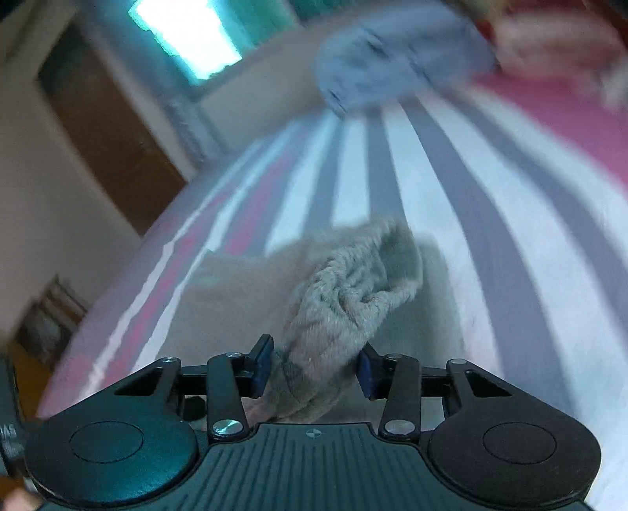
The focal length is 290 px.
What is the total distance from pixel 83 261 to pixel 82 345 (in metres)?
1.868

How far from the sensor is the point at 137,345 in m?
0.359

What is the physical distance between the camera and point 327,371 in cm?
11.3

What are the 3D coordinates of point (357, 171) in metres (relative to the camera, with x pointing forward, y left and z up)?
(0.447, -0.065, 0.157)

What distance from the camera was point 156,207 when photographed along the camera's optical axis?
1.800 metres

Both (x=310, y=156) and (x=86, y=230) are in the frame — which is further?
(x=86, y=230)

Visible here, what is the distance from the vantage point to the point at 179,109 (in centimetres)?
142.3

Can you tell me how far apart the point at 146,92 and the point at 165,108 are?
0.759 ft

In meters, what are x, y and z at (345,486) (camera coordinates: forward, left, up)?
(0.040, -0.005, -0.037)

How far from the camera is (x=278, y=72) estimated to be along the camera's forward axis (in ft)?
4.292

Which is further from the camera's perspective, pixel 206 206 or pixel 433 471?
pixel 206 206

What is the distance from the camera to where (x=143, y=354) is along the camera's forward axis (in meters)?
0.331

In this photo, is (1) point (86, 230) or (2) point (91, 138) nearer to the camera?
(2) point (91, 138)

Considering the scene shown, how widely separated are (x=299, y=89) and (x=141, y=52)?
3.455 feet

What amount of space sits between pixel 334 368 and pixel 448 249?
17.6 centimetres

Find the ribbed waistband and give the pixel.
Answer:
(345,290)

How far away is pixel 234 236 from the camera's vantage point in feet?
1.563

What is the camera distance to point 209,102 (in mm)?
1421
